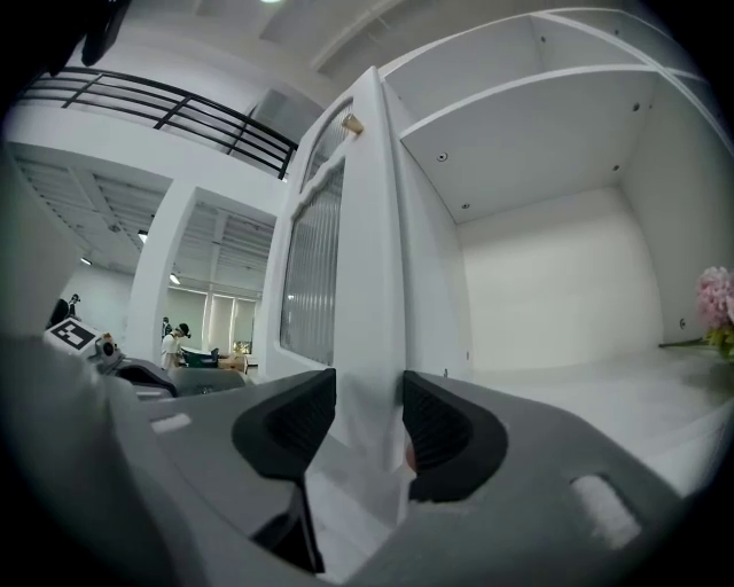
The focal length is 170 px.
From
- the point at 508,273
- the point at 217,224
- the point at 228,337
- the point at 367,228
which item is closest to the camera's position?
the point at 367,228

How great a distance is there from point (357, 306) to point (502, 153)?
0.27 m

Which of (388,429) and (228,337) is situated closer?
(388,429)

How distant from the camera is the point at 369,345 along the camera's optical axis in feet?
0.35

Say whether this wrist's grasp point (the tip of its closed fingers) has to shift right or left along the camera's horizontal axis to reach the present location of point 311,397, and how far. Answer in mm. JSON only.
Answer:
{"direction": "left", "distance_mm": 19}

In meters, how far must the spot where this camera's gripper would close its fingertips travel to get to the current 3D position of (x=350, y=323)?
0.03

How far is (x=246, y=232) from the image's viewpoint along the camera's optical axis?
189.1 cm

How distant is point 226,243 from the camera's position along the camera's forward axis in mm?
2045

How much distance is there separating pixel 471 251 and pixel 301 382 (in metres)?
0.35

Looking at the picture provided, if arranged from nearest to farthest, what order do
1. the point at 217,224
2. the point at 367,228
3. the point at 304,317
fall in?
the point at 367,228 < the point at 304,317 < the point at 217,224

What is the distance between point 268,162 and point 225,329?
5308 millimetres

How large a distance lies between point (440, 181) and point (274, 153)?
97.95 inches

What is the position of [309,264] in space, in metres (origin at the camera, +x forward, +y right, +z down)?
(0.197, -0.069, -0.031)

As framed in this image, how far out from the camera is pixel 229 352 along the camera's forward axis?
4.54 m

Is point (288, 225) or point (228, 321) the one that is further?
point (228, 321)

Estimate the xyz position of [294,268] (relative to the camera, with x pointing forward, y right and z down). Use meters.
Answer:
(0.229, -0.102, -0.031)

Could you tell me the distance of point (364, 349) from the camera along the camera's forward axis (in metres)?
0.11

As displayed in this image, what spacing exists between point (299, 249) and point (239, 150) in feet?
7.77

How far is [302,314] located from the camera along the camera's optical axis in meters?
0.19

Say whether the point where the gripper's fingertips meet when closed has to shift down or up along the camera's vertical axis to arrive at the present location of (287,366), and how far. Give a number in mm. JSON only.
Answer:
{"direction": "down", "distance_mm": 38}

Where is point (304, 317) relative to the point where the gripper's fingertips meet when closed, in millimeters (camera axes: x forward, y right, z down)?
(79, -63, -24)

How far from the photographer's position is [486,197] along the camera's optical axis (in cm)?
24.4

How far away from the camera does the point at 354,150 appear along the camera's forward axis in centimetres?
15.0

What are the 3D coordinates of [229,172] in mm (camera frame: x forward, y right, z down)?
(1097, -1201, -1034)

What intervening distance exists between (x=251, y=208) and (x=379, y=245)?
169.5 cm

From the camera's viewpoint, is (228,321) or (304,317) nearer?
(304,317)

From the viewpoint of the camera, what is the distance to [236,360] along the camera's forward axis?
164.96 inches
